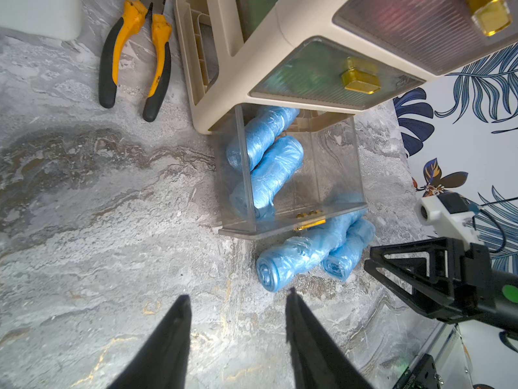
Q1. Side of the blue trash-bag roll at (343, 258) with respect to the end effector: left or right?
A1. Right, as far as I can tell.

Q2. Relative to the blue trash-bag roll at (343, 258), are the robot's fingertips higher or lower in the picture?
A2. In the picture, the robot's fingertips appear lower than the blue trash-bag roll at (343, 258).

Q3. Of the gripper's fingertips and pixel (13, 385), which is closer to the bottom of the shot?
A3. Pixel (13, 385) is closer to the bottom edge than the gripper's fingertips.

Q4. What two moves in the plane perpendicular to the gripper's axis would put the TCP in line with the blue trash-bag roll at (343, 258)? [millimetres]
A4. It's 135 millimetres right and 121 millimetres down in the gripper's frame.

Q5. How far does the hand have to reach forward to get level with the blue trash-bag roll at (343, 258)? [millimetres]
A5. About 152 millimetres along the axis.

